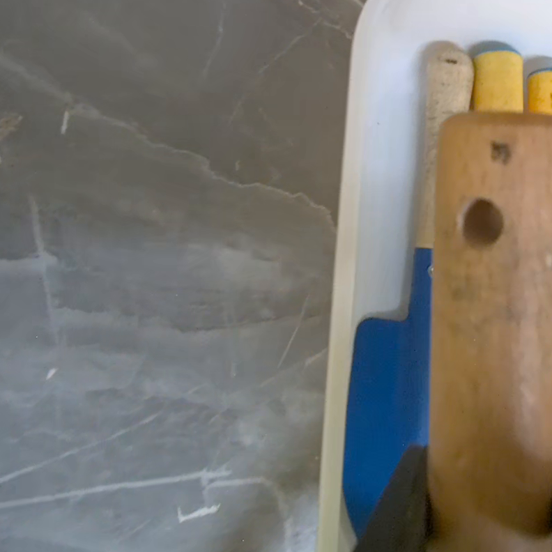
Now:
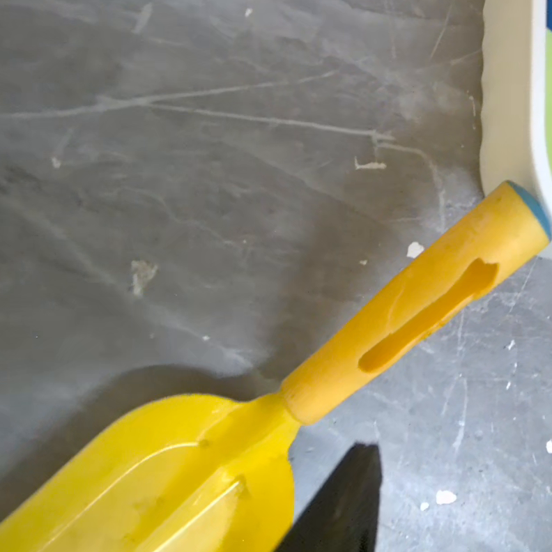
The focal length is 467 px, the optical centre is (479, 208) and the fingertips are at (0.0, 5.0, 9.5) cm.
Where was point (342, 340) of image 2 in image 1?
out of view
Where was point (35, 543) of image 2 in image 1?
out of view
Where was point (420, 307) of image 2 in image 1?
out of view
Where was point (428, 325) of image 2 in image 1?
out of view
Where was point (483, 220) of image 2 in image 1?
out of view
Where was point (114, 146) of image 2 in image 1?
out of view
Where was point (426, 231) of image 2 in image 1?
out of view
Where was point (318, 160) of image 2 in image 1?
[132, 525]
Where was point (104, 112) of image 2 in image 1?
out of view
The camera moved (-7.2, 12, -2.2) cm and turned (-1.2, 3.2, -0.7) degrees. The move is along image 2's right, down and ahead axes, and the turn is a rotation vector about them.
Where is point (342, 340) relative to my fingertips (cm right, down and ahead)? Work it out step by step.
Same point in image 1: out of view, so can't triangulate
Estimated depth ≈ 15.4 cm
Right of the camera ≈ -4.5 cm
Down from the camera ≈ 4.1 cm
Offset = (right, down, depth) − fingertips = (-4.5, 4.1, 15.4) − (0.0, 5.0, 9.5) = (-4.5, -0.9, 5.9) cm
Between the fingers? no
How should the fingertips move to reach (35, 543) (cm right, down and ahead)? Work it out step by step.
Same point in image 1: out of view, so can't triangulate
Estimated depth ≈ 13.3 cm
Right of the camera ≈ -12.7 cm
Down from the camera ≈ 9.0 cm
Offset = (right, down, depth) − fingertips = (-12.7, 9.0, 13.3) − (0.0, 5.0, 9.5) = (-12.7, 4.0, 3.8) cm
Between the fingers? no
